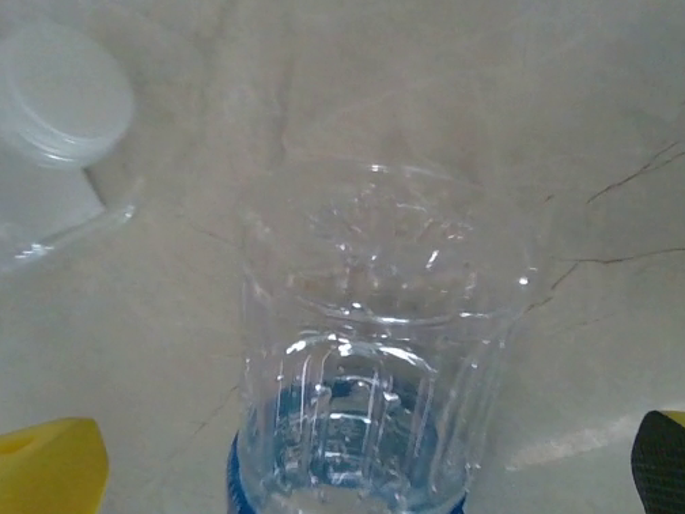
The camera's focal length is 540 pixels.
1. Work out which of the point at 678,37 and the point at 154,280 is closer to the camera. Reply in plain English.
The point at 678,37 is closer.
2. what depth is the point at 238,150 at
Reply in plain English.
The point at 238,150 sits about 17.1 centimetres away.
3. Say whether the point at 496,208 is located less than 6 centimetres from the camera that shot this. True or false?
false
